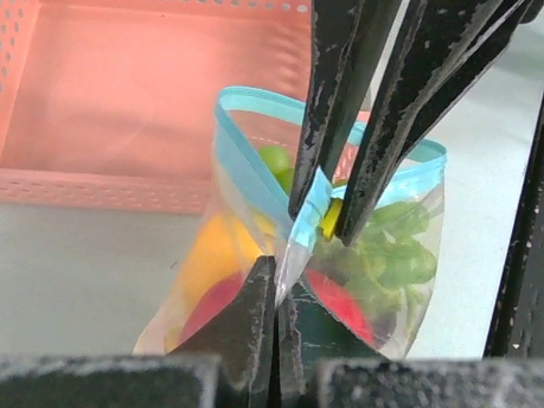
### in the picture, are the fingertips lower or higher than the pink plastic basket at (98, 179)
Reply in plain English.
The fingertips are lower in the picture.

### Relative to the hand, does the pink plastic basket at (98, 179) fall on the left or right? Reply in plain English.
To center on the pink plastic basket at (98, 179), the arm must translate left.

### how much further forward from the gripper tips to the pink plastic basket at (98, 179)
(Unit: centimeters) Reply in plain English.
Measured along the approach axis, the fingertips are short of the pink plastic basket at (98, 179) by 13.9 cm.

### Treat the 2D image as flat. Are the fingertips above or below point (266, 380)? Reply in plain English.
In the 2D image, the fingertips are above point (266, 380).

